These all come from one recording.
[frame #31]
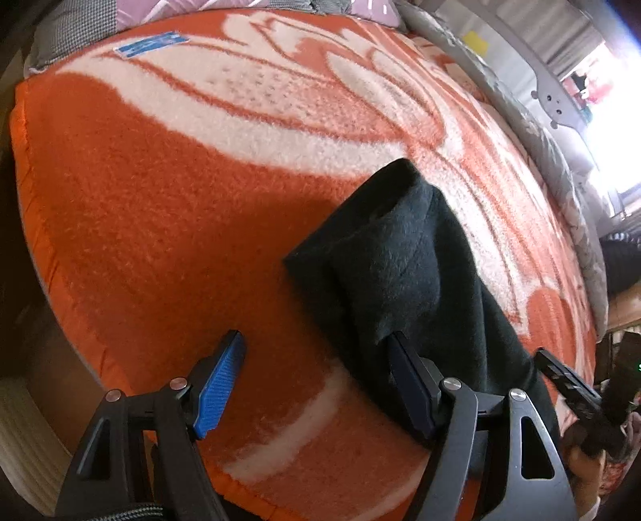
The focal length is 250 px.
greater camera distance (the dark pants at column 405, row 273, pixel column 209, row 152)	pixel column 209, row 152
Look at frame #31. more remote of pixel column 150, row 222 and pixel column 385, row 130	pixel column 385, row 130
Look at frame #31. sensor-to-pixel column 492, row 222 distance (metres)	0.280
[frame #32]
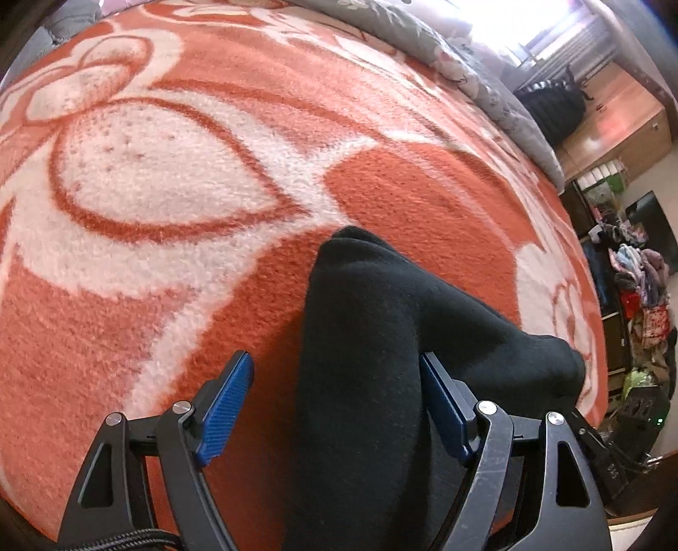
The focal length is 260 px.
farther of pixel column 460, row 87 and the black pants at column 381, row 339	pixel column 460, row 87
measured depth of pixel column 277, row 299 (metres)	0.153
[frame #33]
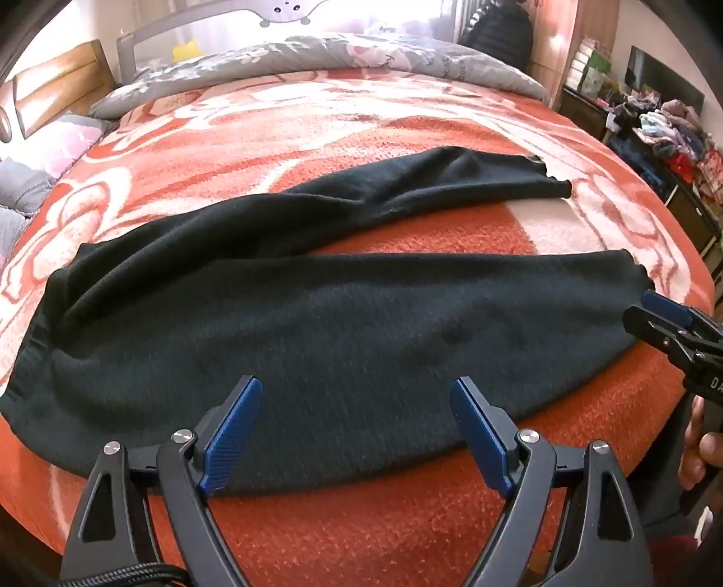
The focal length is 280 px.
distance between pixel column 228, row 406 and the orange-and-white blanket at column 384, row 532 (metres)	0.105
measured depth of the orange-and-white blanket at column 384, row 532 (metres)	0.110
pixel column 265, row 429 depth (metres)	0.136
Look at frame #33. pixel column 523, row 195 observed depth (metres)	0.273
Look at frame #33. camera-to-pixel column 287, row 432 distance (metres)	0.135
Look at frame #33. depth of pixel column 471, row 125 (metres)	0.415
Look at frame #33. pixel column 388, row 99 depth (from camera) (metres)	0.487
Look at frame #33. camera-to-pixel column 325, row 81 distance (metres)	0.594
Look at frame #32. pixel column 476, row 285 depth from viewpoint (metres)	0.239
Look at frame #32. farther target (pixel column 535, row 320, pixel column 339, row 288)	pixel column 535, row 320
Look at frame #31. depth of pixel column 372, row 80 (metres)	0.283
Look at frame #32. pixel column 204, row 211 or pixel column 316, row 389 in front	pixel column 316, row 389
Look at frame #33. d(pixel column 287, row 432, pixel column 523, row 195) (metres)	0.341
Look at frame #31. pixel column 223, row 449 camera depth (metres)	0.099
